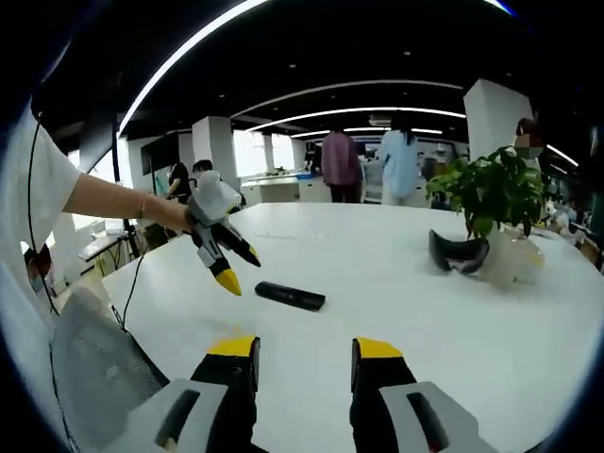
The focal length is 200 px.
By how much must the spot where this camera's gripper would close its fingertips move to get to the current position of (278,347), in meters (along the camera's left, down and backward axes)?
(0.049, 0.108, -0.144)

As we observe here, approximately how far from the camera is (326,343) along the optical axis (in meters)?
0.27

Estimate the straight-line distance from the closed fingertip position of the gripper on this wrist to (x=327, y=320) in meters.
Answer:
0.21

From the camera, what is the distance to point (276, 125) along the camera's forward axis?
4.21m

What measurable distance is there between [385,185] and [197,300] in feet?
5.93

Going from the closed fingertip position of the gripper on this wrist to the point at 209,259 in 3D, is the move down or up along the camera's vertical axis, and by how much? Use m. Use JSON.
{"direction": "up", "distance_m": 0.026}

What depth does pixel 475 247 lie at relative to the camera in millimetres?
369

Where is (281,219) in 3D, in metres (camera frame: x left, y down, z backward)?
(0.102, -0.099, -0.915)

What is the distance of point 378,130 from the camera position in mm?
4008

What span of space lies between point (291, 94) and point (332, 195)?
6.313 feet

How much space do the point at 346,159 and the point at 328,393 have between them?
2212 mm

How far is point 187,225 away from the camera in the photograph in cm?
28.7

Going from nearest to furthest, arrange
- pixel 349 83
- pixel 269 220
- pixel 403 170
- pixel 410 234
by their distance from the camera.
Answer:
pixel 410 234
pixel 269 220
pixel 403 170
pixel 349 83

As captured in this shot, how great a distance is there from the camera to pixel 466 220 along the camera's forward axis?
15.48 inches

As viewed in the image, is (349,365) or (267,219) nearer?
(349,365)

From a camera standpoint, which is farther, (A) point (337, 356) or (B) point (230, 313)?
(B) point (230, 313)

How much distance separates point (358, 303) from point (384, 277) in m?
0.11

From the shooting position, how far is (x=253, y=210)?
45.19 inches

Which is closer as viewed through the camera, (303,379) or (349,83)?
(303,379)

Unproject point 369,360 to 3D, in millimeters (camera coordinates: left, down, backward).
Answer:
(-32, 58, -81)

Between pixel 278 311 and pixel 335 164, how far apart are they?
205.9 centimetres

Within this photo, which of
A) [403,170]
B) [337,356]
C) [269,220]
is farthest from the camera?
[403,170]

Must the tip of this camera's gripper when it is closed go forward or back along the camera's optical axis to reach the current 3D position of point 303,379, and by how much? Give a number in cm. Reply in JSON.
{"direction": "forward", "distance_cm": 8.9}

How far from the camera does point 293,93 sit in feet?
8.51

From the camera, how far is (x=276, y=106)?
10.345 ft

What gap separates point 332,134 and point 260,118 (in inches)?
105.04

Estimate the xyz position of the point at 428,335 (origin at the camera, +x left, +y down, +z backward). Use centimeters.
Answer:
(-20.1, 15.2, -24.8)
